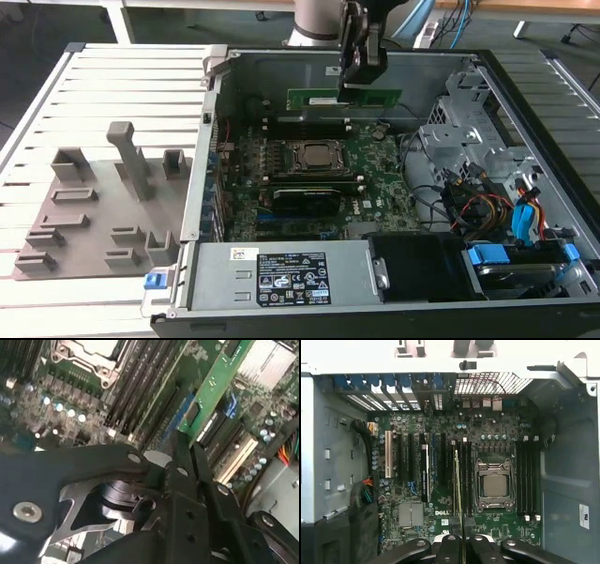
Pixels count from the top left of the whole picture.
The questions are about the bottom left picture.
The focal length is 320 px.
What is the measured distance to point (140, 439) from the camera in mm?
368

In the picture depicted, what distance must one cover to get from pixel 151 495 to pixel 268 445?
272 millimetres

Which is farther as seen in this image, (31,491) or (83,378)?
(83,378)

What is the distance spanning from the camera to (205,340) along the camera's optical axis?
0.315 meters

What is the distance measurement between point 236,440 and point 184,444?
22.1 centimetres

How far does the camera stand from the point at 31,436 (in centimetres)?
37.8

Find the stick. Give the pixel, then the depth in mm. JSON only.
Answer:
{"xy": [222, 378], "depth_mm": 165}

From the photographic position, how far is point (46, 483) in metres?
0.086

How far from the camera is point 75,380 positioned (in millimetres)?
343

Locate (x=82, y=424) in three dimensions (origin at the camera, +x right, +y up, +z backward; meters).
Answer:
(-0.076, 0.031, -0.367)

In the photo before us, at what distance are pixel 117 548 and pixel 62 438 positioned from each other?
31.4 centimetres

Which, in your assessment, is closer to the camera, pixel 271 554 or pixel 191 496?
pixel 271 554

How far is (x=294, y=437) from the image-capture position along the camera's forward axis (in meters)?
0.326

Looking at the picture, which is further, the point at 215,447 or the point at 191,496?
the point at 215,447

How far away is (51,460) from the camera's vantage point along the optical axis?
95 millimetres

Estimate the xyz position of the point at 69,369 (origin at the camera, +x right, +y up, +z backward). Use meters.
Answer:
(-0.083, 0.086, -0.338)

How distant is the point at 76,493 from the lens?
0.097 meters

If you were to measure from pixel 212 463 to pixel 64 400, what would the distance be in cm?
18.1
